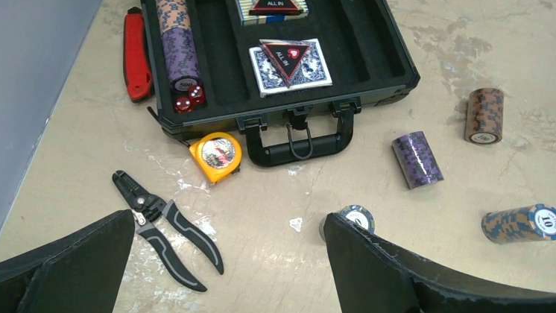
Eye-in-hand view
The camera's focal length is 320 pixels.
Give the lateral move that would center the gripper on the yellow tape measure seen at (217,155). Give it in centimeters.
Probably 2.7 cm left.
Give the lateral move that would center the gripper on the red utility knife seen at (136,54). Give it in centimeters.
Probably 13.8 cm left.
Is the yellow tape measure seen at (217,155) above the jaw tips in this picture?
Yes.
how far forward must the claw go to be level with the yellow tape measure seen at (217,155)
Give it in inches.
That'd be 7.5 in.
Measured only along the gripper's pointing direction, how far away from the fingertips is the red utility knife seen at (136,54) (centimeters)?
The red utility knife seen at (136,54) is 31.4 cm ahead.
